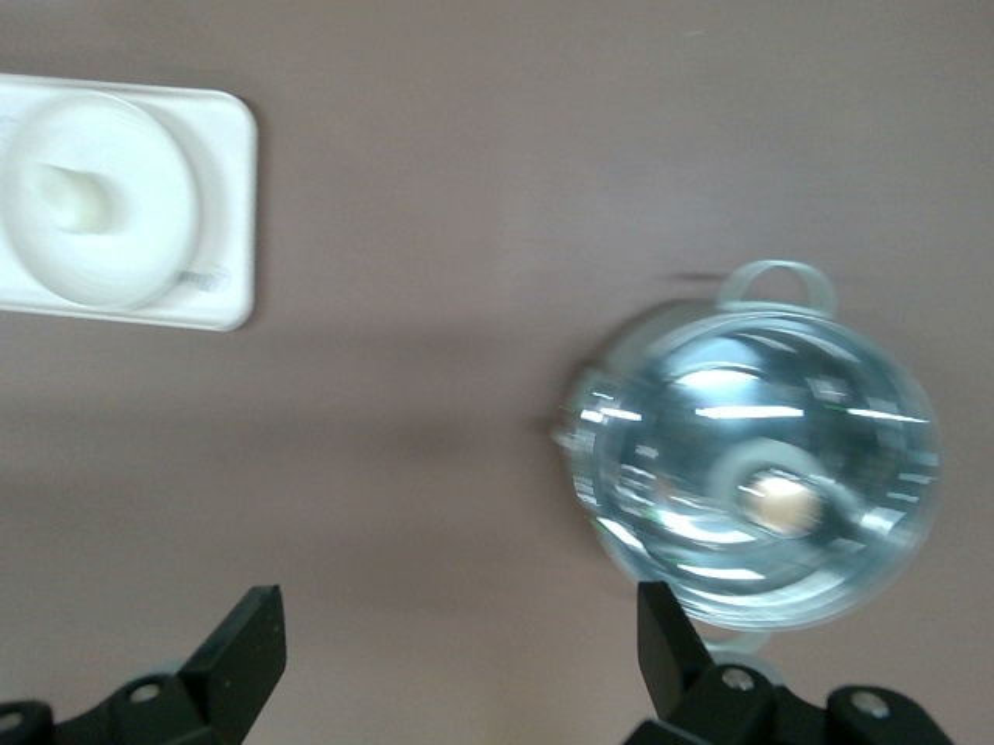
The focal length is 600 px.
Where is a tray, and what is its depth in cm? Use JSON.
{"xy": [225, 218], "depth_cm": 56.5}
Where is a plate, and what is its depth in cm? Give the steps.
Pixel: (152, 239)
Opposite edges: (100, 93), (100, 306)
Apparent span = 306 - 93 = 213 px
True span ≈ 19.9 cm
Depth = focal length × true span / apparent span = 600 × 19.9 / 213 = 56.1 cm
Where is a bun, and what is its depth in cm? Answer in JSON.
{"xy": [76, 199], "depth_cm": 55.0}
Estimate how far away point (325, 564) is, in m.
0.619
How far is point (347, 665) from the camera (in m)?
0.635
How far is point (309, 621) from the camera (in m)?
0.631
